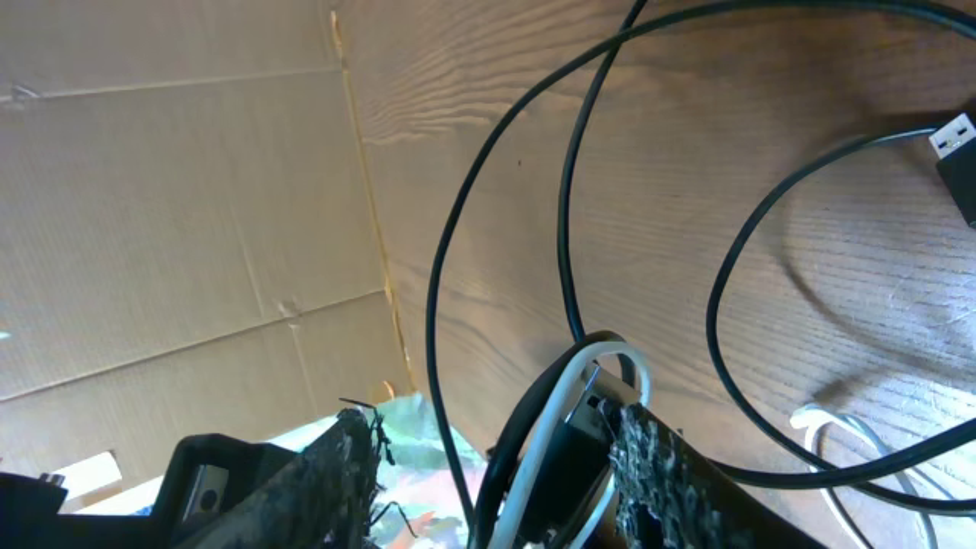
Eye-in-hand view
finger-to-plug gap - 19.1 centimetres
